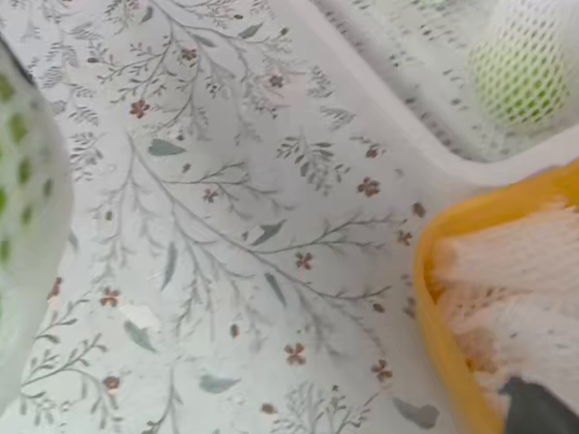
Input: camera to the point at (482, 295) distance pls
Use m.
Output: I'd estimate 0.387 metres.
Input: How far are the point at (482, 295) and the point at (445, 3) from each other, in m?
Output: They're about 0.324 metres apart.
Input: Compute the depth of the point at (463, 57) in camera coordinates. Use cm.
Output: I'd say 56.5 centimetres.
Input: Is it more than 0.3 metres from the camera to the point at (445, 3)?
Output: Yes.
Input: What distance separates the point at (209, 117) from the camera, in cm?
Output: Depth: 52.2 centimetres.
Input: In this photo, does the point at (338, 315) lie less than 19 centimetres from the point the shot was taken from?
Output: No.
